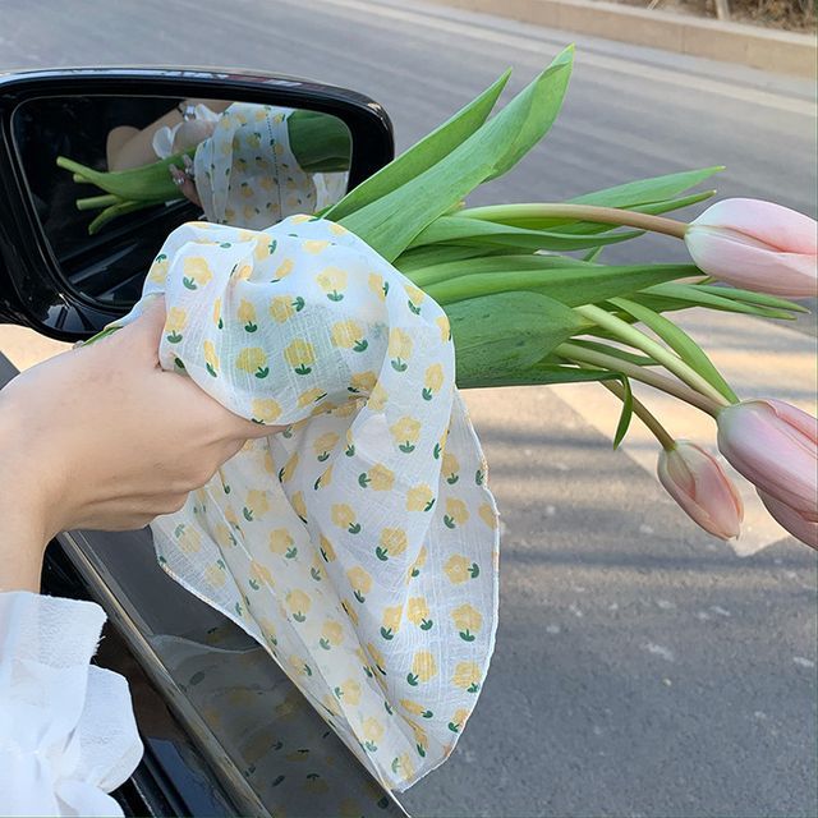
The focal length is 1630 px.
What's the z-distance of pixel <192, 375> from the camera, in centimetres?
Around 64.3 centimeters
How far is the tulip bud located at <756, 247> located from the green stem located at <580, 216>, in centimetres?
Around 10.3 centimeters
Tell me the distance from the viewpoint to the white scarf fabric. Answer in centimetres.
Around 67.3 centimeters
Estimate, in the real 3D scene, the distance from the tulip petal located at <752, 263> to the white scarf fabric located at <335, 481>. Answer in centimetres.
Around 18.9 centimeters
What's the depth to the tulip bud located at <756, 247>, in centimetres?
Around 63.1 centimeters
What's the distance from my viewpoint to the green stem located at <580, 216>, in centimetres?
Around 71.3 centimeters
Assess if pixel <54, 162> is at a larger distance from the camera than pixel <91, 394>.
Yes
